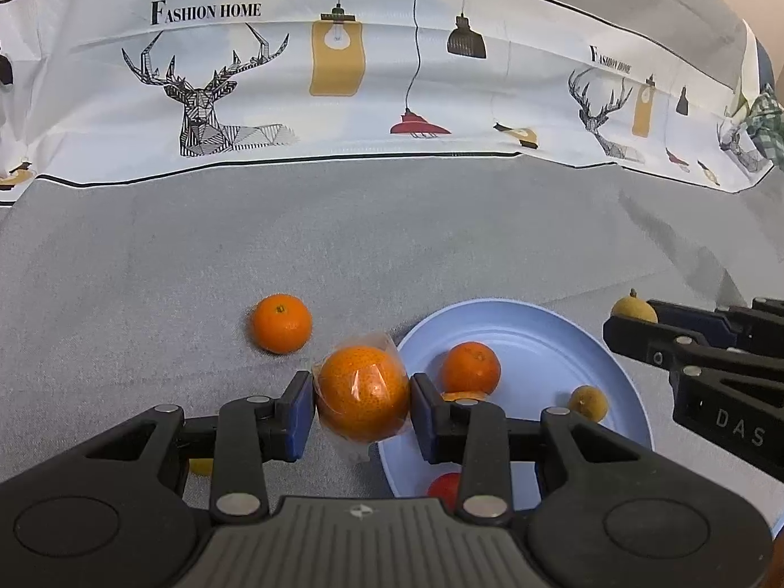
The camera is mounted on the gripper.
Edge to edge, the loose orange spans 1.6 inches.
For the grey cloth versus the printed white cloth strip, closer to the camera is the grey cloth.
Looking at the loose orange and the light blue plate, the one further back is the light blue plate.
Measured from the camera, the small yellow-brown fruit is 9.8 inches away.
